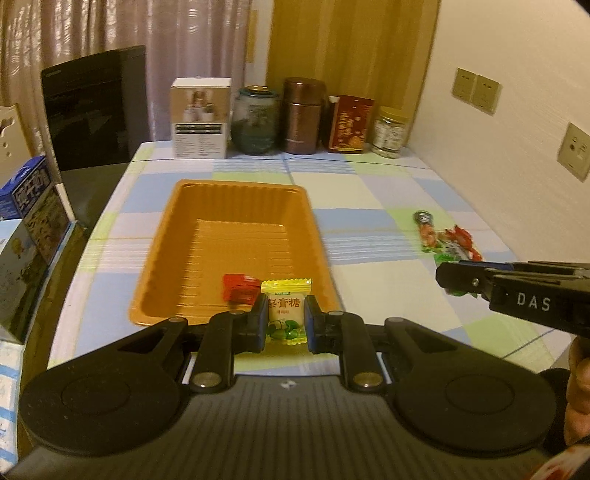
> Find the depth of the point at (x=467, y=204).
0.62 m
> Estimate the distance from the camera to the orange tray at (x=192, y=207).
0.43 m
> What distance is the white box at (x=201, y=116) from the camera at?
0.56 m
